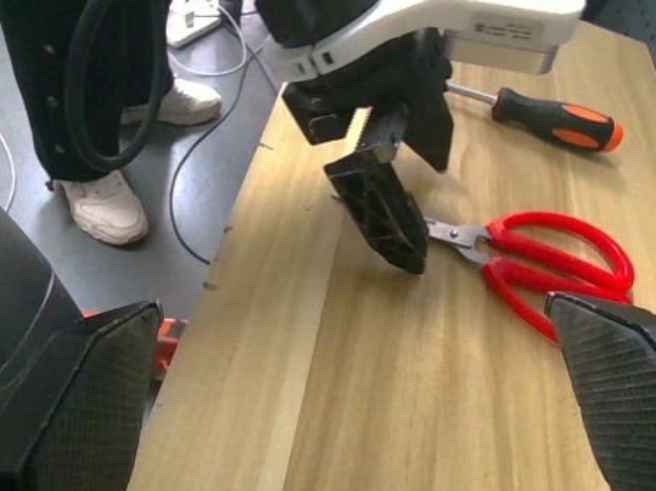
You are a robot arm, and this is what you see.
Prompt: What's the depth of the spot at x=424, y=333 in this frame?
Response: 25.5 centimeters

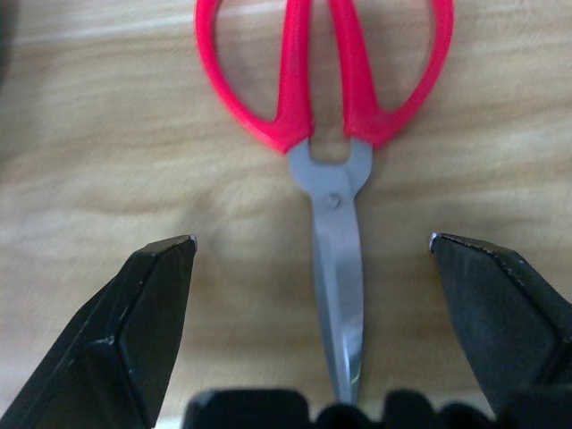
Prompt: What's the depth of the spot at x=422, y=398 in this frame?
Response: 5.7 centimeters

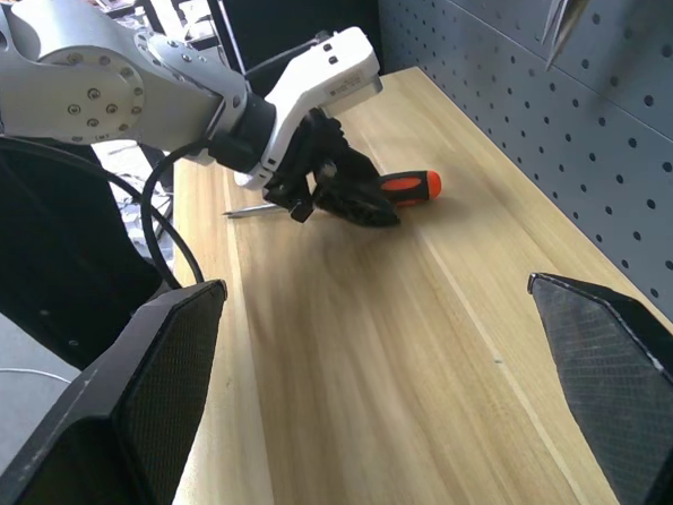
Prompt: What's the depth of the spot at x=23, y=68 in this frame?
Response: 19.5 centimeters

